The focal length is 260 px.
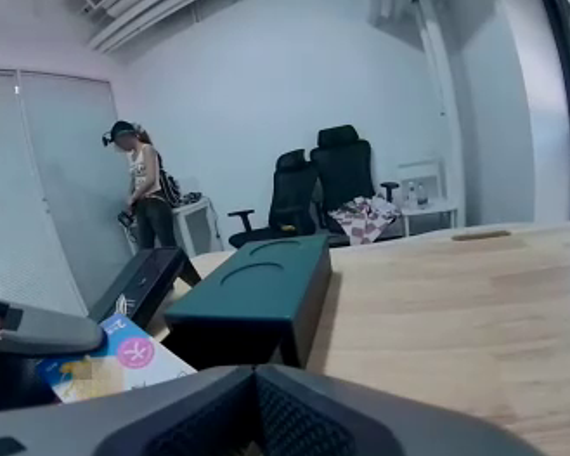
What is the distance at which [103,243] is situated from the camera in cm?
229.6

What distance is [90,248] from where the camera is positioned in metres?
2.147

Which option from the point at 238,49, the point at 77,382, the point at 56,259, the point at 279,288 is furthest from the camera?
the point at 238,49

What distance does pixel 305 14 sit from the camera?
2.043 meters

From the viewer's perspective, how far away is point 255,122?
2.420 m

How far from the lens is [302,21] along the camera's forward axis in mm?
2069

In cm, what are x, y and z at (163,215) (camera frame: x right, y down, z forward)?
(-105.2, -11.2, 213.1)

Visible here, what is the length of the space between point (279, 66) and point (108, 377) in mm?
2626

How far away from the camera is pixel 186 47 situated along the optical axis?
2.376 m

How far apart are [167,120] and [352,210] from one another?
218.5 centimetres

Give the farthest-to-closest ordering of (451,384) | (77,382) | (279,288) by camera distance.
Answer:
(279,288) → (451,384) → (77,382)

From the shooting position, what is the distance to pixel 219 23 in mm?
2240

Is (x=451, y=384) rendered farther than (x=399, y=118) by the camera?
No

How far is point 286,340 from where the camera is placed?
0.222 meters

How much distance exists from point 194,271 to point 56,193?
2387 mm

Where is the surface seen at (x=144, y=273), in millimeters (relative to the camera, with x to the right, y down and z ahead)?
(-230, 74, 390)

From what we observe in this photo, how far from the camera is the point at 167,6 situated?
1.945 m

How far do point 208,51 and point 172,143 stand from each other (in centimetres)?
105.2

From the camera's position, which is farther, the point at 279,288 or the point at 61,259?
the point at 61,259

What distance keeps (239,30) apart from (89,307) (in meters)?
3.073

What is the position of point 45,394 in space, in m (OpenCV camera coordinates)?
(-0.171, 0.121, 0.124)

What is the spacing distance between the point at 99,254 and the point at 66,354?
106.00 inches

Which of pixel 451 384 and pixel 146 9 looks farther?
pixel 146 9
